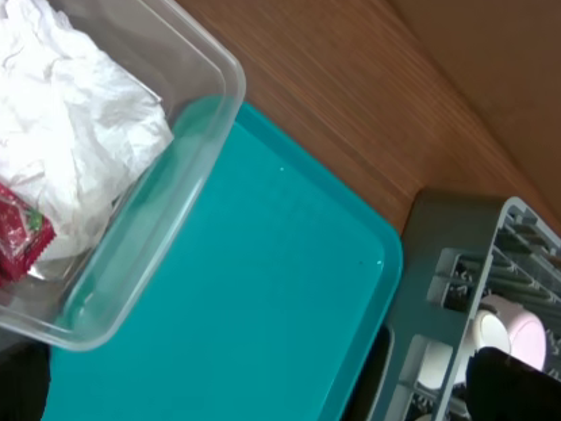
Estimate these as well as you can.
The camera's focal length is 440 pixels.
- Which is further off, the point at (399, 368) or the point at (437, 129)? Tell me briefly.
- Looks like the point at (437, 129).
- Depth to the point at (325, 395), please. Measure in cm. Tell me briefly.
- The depth is 46.2 cm.
- What depth would a depth sensor at the camera report for the point at (350, 405), in cm? Tell me briefly.
- Maybe 47.3 cm.
- what is distance between the point at (385, 279) and the point at (341, 127)
Measure in cm. Tell me briefly.
- About 17.5 cm.
- Distance of the point at (448, 71) from the lens, in cm? Tell me briefly.
- 54.0 cm.
